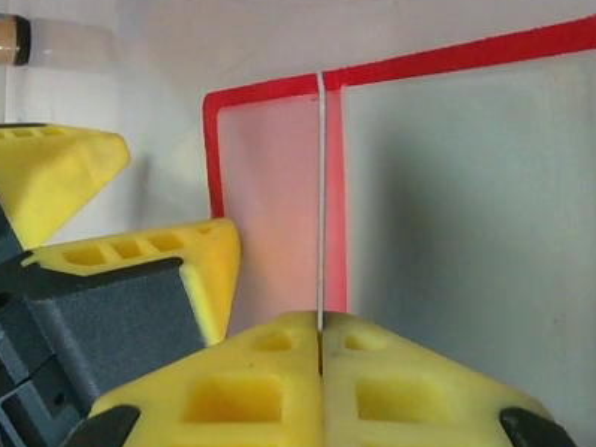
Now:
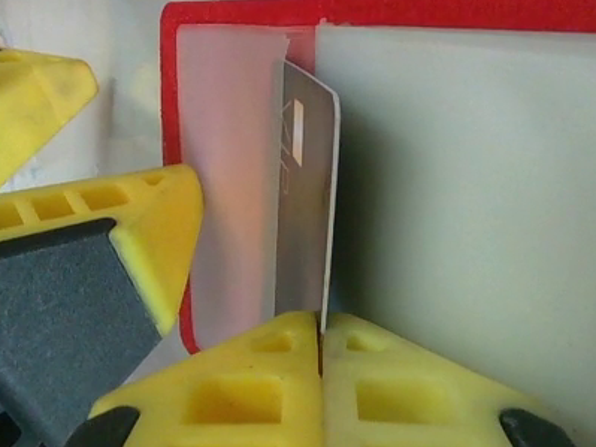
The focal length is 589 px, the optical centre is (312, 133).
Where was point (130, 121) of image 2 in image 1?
[164, 185]
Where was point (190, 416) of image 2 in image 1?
on the gripper
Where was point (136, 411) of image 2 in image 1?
on the gripper
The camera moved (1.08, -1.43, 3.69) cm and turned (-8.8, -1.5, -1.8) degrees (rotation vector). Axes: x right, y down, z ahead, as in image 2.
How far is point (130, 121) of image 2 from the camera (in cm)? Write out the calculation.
Same point in image 1: (164, 185)
Lens distortion: small
Without the rotation = (164, 185) rotated by (8.8, 1.5, 1.8) degrees = (180, 90)
Parallax in x = 180 - 130 = 50 px
Pixels from centre = 180 - 312 = -132 px
Depth = (focal length · move right - pixels from centre · move ahead) / parallax = (589 · 1.08 - (-132) · 3.69) / 50 = (636.12 - (-487.08)) / 50 = 1123.2 / 50 = 22.5 cm
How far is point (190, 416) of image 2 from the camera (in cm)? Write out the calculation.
Same point in image 1: it moves with the camera, so can't triangulate
Depth by eye ≈ 6.7 cm
